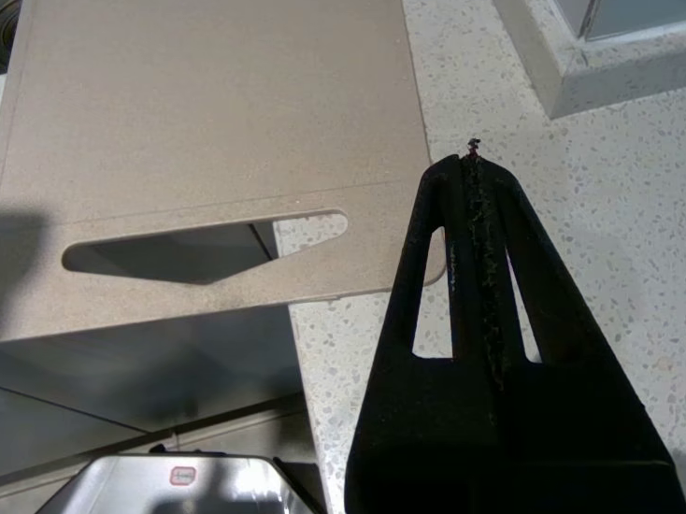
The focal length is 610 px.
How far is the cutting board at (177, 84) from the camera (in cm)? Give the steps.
Real size ~ 24.9 cm
Endpoints: (1, 108), (409, 54)
Size in pixels = sqrt((409 - 1)**2 + (108 - 54)**2) = 412 px
Distance = focal length * real size / size in pixels = 610 * 24.9 / 412 = 36.9 cm
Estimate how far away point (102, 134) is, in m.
0.350
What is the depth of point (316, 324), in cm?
30.5
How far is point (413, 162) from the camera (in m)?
0.338
